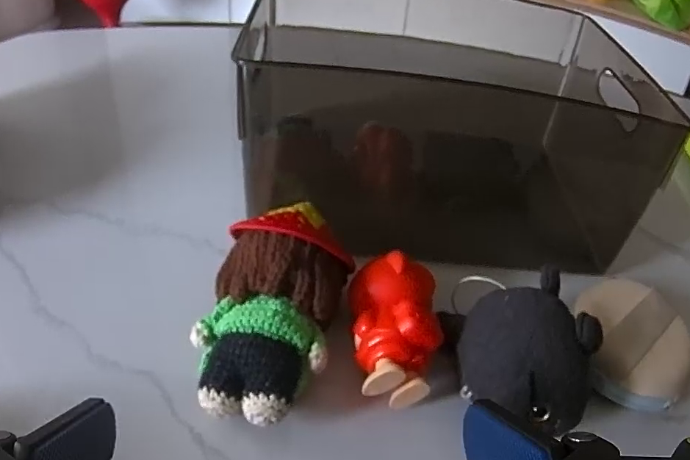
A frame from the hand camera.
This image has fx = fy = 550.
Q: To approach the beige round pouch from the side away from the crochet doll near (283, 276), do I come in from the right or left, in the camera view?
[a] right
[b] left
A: [a] right
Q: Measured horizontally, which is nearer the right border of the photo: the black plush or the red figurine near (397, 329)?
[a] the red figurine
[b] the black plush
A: [b] the black plush
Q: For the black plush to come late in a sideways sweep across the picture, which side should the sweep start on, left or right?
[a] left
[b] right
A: [a] left
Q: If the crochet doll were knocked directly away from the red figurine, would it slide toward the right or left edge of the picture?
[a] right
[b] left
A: [b] left
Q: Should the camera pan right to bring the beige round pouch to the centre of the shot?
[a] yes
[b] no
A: [a] yes
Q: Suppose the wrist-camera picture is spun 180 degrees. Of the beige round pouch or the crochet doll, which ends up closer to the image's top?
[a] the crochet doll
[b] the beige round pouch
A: [b] the beige round pouch
